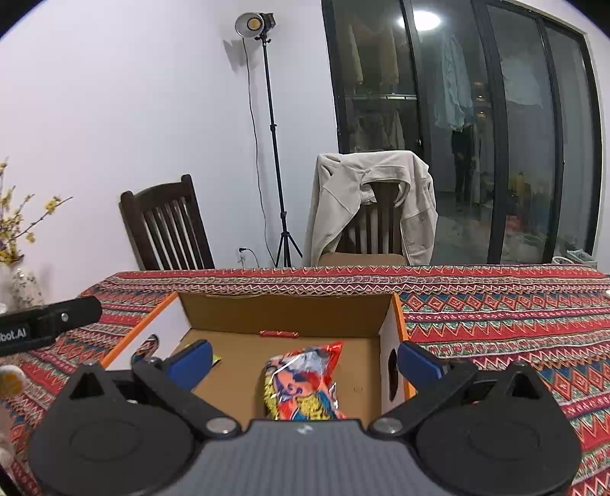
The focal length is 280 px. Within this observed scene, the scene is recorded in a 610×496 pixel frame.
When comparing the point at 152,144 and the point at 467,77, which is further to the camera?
the point at 467,77

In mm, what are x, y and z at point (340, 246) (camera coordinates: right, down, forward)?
(152, -131, 1261)

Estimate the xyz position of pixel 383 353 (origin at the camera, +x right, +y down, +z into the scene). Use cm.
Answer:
(9.3, 9.4, 32.6)

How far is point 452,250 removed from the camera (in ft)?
6.685

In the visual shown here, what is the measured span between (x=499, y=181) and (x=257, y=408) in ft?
6.736

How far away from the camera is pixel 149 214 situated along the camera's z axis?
33.23 inches

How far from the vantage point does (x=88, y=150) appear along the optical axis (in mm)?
580

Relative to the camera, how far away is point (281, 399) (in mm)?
254

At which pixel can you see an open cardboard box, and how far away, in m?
(282, 309), 0.382 m

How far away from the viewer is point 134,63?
2.170 feet

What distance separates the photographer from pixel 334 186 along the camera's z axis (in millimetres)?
1142

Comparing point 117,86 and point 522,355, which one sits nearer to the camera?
point 522,355

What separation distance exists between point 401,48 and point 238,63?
43.30 inches

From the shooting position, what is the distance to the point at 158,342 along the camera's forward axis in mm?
354

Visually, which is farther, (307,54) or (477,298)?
(307,54)

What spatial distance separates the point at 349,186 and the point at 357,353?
0.915m

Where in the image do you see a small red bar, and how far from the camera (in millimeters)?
[278,334], 398 millimeters

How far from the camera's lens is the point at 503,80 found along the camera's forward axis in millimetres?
1231

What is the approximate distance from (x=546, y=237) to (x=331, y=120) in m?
1.889
